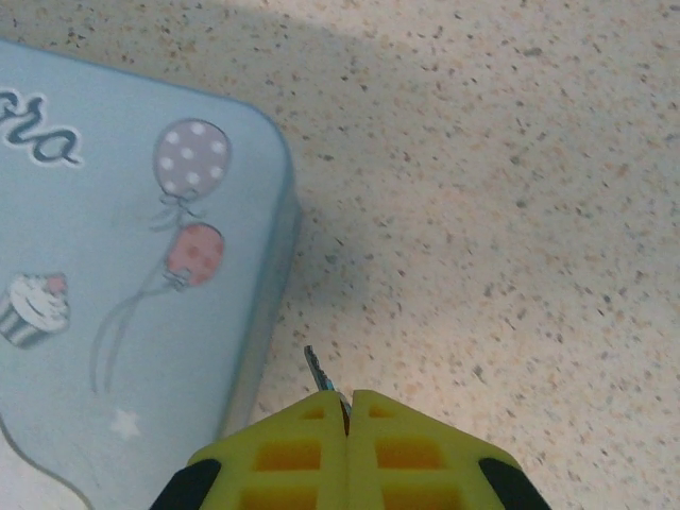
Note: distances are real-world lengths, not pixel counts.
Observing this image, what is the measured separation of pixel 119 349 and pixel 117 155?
0.131 feet

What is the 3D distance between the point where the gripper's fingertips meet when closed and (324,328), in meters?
0.068

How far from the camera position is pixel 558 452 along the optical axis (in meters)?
0.162

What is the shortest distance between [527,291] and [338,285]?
74 millimetres

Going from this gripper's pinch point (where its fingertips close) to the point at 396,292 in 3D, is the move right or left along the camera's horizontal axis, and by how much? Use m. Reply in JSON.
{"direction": "right", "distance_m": 0.020}

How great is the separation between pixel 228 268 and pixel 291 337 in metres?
0.080

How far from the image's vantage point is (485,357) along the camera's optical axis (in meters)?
0.162

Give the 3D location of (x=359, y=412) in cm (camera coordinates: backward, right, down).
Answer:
(-7.9, 0.3, 2.9)

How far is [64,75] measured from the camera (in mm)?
86

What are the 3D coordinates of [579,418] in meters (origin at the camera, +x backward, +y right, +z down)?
(-0.162, 0.094, 0.063)

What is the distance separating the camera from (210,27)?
162 mm

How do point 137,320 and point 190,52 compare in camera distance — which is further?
point 190,52

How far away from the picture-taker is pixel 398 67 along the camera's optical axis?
0.163 metres

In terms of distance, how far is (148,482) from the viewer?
0.085 m

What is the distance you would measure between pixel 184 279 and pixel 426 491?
59mm

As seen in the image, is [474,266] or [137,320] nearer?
[137,320]

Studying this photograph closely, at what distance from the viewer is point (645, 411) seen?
16.3 centimetres

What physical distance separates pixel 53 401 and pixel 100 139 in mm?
55

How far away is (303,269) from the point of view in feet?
0.527

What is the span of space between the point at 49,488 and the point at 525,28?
20.9 centimetres

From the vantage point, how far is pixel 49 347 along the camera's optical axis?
84mm

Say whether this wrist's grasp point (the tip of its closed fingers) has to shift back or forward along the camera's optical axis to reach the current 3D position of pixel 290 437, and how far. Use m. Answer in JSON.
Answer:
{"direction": "back", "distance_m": 0.022}

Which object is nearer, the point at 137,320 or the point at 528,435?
the point at 137,320

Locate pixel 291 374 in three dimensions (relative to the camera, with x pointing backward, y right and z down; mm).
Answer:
(-160, -19, 44)

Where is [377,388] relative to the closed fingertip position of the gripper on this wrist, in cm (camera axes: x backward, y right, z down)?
(-6.8, 1.3, 1.5)
